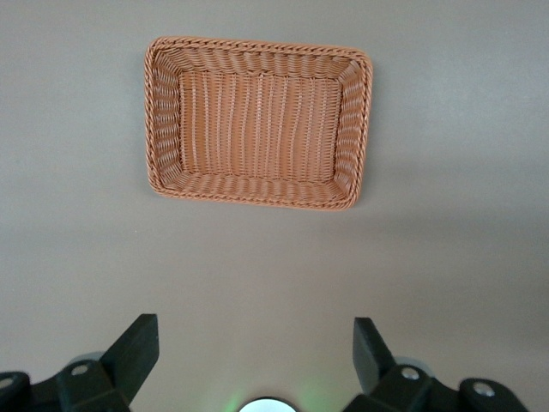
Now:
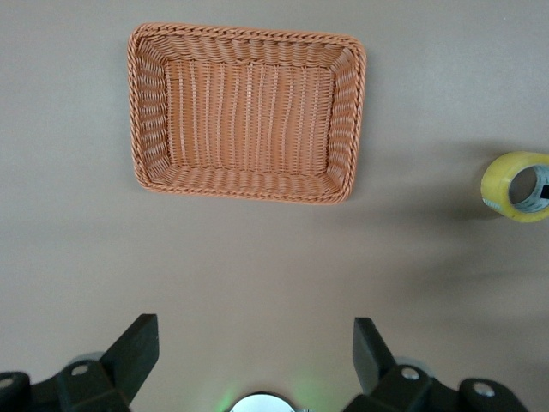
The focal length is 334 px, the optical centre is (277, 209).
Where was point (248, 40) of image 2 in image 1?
[259, 53]
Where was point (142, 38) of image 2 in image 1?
[159, 50]
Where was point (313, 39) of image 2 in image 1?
[321, 51]
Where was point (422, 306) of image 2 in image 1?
[427, 313]
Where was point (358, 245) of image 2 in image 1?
[364, 251]
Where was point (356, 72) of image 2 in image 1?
[363, 83]
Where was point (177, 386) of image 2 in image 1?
[184, 390]
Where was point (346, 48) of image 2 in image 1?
[353, 60]
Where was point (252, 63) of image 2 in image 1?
[263, 75]
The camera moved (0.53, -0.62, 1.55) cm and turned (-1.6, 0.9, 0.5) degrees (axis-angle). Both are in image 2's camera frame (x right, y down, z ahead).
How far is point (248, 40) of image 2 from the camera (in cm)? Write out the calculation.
In image 1: (259, 53)
Lens distortion: small
With the camera's turn undone = (259, 53) rotated by (1.6, -0.9, -0.5) degrees = (252, 42)
Parallax in x = 252 - 248 = 4 px, too small to triangulate
Estimated depth ≈ 47.5 cm
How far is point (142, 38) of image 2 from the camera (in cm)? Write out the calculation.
In image 1: (159, 50)
Lens distortion: small
With the camera's turn undone = (159, 50) rotated by (1.6, -0.9, -0.5) degrees = (150, 39)
Parallax in x = 150 - 142 = 8 px, too small to triangulate
Estimated depth ≈ 47.5 cm
